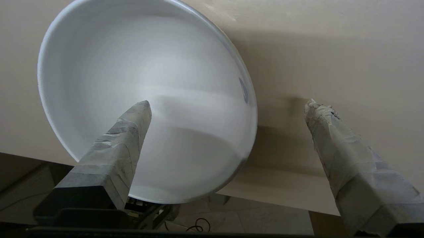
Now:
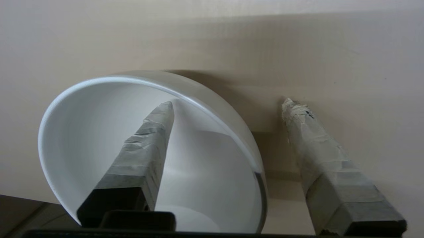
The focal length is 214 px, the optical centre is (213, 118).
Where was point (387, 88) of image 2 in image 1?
[362, 53]
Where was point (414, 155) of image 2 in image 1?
[379, 119]
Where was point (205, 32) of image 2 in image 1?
out of view
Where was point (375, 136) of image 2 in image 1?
[349, 99]
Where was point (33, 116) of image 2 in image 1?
[21, 63]
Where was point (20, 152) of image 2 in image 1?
[1, 102]
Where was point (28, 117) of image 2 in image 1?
[15, 64]
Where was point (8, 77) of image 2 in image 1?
out of view
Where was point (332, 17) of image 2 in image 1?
out of view
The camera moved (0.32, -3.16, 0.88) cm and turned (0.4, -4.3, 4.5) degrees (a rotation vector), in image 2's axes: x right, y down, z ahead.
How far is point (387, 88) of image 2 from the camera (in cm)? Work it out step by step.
Match in image 1: (362, 53)
Lens distortion: small
With the camera's turn undone = (362, 53) rotated by (-0.4, 4.3, -4.5) degrees = (381, 38)
Parallax in y = 38 − 88 = -50 px
Pixels from centre = 38 − 118 = -80 px
Depth = (focal length × move down − pixels from centre × move ahead) / parallax = (214 × (-3.16) − (-80) × 0.88) / (-50) = (-676.24 − (-70.4)) / (-50) = -605.84 / (-50) = 12.1 cm
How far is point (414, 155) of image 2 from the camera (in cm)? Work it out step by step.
Match in image 1: (379, 119)
Lens distortion: small
With the camera's turn undone = (379, 119) rotated by (-0.4, 4.3, -4.5) degrees = (406, 106)
Parallax in y = 106 − 155 = -49 px
Pixels from centre = 106 − 118 = -12 px
Depth = (focal length × move down − pixels from centre × move ahead) / parallax = (214 × (-3.16) − (-12) × 0.88) / (-49) = (-676.24 − (-10.56)) / (-49) = -665.68 / (-49) = 13.6 cm
